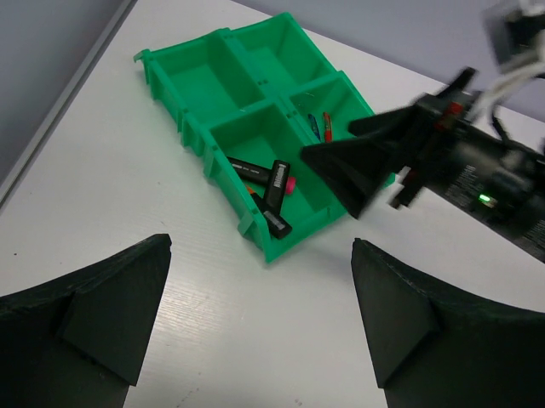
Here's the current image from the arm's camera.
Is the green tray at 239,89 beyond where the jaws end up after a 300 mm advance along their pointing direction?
yes

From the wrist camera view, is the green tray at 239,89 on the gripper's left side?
yes

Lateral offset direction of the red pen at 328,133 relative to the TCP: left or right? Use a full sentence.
With the gripper as reference, the red pen at 328,133 sits to the right.

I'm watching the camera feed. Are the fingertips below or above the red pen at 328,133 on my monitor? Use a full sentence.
In the picture, the fingertips are below the red pen at 328,133.

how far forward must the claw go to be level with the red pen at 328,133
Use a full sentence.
Only counting the approach direction, the red pen at 328,133 is forward of the fingertip plane by 345 mm.

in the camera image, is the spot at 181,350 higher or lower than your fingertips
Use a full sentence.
In the camera image, the spot at 181,350 appears lower than the fingertips.

